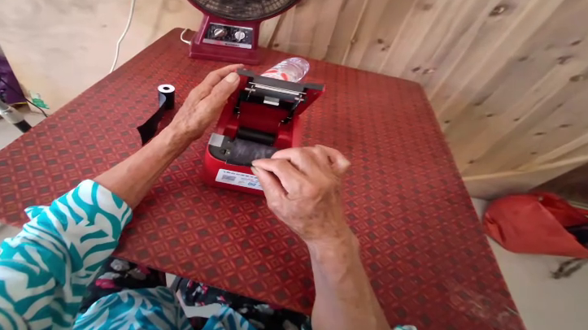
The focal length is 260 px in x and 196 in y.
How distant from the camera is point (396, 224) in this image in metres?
0.46

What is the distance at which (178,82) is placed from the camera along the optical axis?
0.48m

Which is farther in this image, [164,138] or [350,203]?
[350,203]

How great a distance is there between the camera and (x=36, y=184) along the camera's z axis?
279 mm

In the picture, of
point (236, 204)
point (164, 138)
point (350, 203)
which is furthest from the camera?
point (350, 203)

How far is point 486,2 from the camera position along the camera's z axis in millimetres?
766

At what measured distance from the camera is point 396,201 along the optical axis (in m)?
0.49

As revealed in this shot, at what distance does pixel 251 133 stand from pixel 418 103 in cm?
50.4

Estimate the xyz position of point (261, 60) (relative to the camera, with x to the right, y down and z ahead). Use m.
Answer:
(-0.082, -0.356, 0.635)

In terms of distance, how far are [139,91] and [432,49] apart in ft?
2.90

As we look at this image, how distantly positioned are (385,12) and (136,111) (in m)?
0.78

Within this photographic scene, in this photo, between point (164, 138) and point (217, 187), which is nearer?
point (164, 138)

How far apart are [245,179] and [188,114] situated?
0.13 meters

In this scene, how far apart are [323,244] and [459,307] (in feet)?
0.81

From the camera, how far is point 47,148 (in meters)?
0.31

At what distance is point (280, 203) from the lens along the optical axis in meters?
0.27

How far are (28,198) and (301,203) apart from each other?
335 mm

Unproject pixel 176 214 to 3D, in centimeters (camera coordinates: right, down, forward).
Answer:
(-15.5, 8.7, 33.2)

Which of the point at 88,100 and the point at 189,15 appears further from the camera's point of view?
the point at 189,15

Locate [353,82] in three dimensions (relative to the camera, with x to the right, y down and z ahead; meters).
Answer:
(0.145, -0.280, 0.697)

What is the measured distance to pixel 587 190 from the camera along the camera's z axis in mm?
2137

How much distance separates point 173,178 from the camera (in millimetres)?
356

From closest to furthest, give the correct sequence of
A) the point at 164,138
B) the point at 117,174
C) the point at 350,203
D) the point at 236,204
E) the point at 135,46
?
the point at 117,174, the point at 164,138, the point at 236,204, the point at 350,203, the point at 135,46
